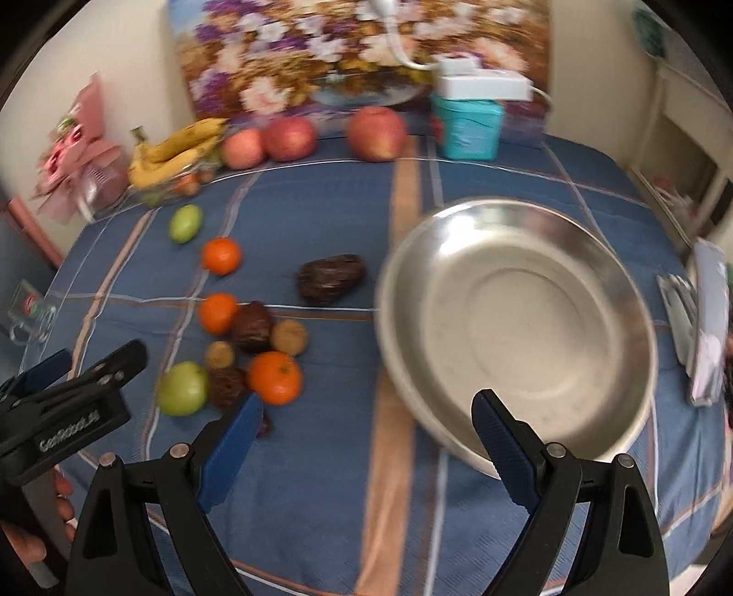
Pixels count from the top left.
2 centimeters of clearance, enough for the dark wrinkled fruit at (324, 280)? Reply YES or NO.
NO
Next: the dark wrinkled fruit at (324, 280) or the teal box, which is closer to the camera? Use a full sentence.
Looking at the dark wrinkled fruit at (324, 280) and the teal box, what sits nearer the lens is the dark wrinkled fruit.
What's the length of the vector from the silver plate at (500, 295) to the dark wrinkled fruit at (324, 280)? Use a full sentence.
The distance separating the silver plate at (500, 295) and the dark wrinkled fruit at (324, 280) is roughly 13.9 centimeters.
What's the camera depth reading for the silver plate? Use a full sentence.
From the viewpoint of this photo, the silver plate is 20.9 centimeters away.
